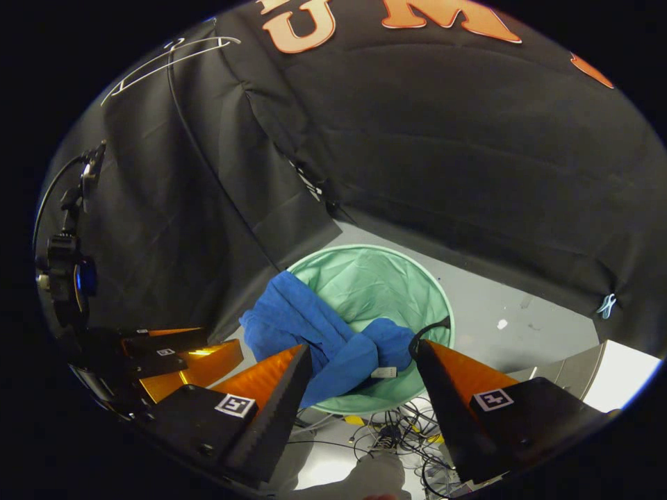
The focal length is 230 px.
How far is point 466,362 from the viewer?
9.8 centimetres

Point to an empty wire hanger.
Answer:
(169, 58)

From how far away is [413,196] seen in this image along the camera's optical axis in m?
0.716

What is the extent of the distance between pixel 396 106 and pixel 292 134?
0.474 metres

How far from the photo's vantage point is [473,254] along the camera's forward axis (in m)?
0.723

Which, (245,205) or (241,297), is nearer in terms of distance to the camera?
(245,205)

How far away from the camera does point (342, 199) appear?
94.9 centimetres

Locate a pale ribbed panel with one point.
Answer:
(579, 375)

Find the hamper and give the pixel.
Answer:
[384, 285]

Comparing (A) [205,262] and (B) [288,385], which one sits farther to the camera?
(A) [205,262]

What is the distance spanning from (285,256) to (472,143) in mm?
884

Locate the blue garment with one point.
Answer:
(322, 333)

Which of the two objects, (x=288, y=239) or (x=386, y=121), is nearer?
(x=386, y=121)

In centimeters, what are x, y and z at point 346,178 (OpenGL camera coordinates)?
(4.6, 32.1, -83.9)

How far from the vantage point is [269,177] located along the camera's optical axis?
0.872 metres

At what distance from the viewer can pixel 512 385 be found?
0.056 metres

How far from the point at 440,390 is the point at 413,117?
2.220 ft

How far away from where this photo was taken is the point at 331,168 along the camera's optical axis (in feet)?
2.772

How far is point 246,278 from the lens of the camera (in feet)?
3.438

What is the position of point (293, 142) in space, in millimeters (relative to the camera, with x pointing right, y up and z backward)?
(-182, 519, -839)

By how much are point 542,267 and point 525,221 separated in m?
0.240
